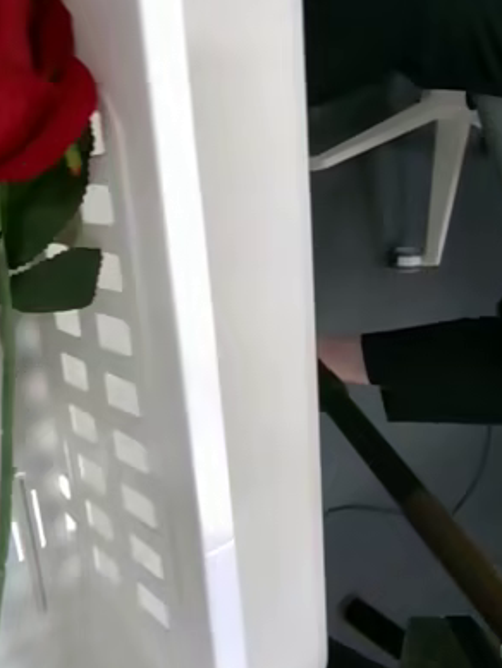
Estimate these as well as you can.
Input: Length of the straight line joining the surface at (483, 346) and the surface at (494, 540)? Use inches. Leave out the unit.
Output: 53.9
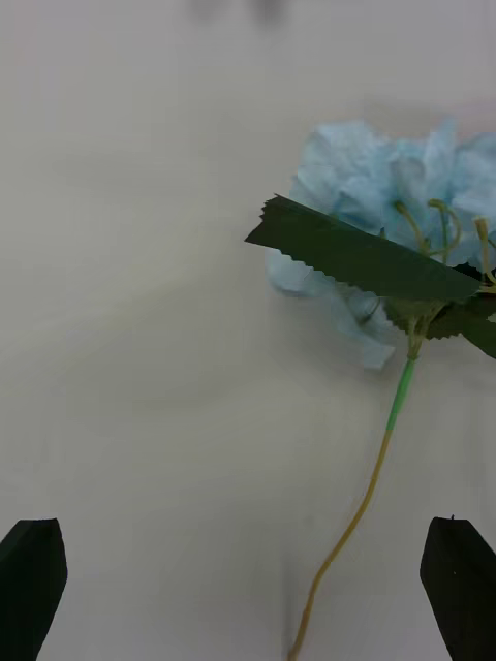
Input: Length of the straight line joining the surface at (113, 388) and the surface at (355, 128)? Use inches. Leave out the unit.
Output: 7.4
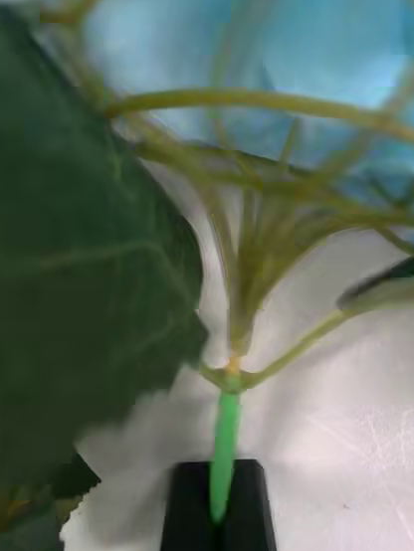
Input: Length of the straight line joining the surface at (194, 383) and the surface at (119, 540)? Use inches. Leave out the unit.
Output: 1.9
